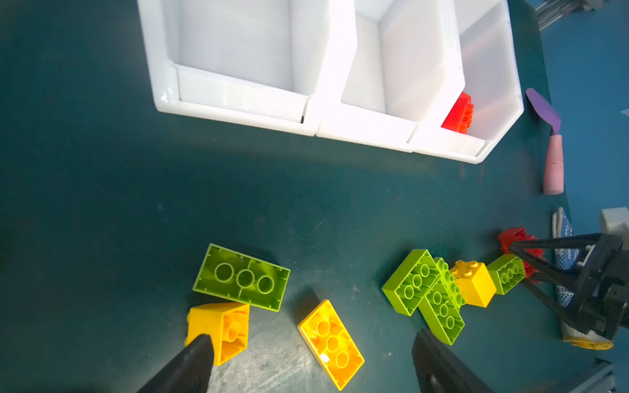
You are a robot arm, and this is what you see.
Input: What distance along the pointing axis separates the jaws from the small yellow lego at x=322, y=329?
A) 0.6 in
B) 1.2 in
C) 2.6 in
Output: C)
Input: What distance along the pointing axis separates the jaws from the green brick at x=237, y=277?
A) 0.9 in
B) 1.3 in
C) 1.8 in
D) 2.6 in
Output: D)
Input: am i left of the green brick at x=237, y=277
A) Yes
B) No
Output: B)
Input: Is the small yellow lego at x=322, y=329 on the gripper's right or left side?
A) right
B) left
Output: A)
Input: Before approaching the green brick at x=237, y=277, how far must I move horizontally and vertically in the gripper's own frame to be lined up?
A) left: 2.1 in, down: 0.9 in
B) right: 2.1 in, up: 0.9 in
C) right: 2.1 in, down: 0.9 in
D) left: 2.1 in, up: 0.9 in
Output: A)
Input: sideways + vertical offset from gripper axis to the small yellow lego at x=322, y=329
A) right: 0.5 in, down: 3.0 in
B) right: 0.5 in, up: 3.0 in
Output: A)
